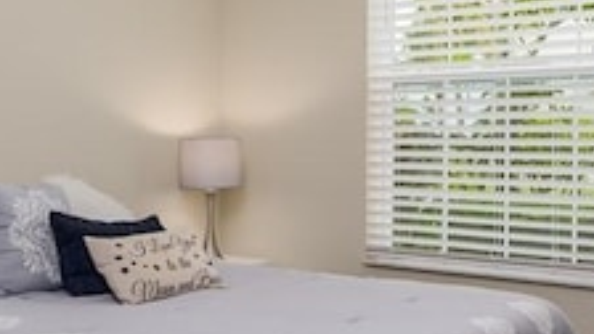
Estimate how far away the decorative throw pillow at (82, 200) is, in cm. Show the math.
Edges: (44, 177), (123, 220)
Physical size ≈ 35.7 cm
Size in the image = sqrt((123 - 44)^2 + (220 - 177)^2) = 90 px
Focal length ≈ 830 px
Depth = focal length * physical size / size in the image = 830 * 35.7 / 90 = 329.2 cm
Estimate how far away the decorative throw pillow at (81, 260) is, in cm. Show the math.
Edges: (50, 230), (165, 230)
Physical size ≈ 38.2 cm
Size in the image = 165 - 50 = 115 px
Depth = focal length * physical size / size in the image = 830 * 38.2 / 115 = 275.7 cm
